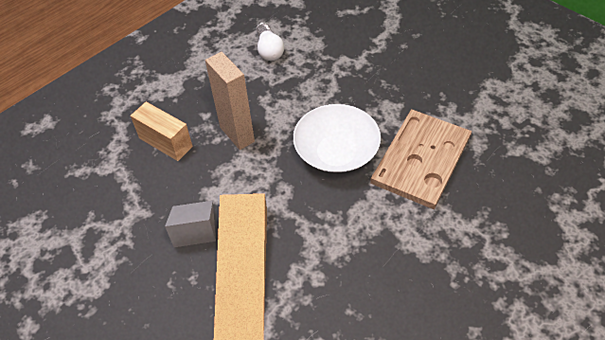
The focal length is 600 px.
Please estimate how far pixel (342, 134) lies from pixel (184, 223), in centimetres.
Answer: 30.0
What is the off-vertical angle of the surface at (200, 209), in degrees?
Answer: 51
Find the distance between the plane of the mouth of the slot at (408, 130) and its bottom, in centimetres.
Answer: 0.7
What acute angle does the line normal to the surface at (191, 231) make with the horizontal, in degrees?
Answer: 0
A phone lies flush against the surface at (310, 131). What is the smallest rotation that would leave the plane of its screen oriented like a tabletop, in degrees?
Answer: 43
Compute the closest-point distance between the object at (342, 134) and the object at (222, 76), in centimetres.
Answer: 6.7
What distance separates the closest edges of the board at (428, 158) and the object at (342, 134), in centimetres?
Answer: 2.0
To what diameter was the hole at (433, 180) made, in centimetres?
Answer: 2.7
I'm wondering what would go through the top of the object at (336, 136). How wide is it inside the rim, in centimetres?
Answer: 13.1
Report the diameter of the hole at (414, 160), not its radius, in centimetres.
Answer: 2.3
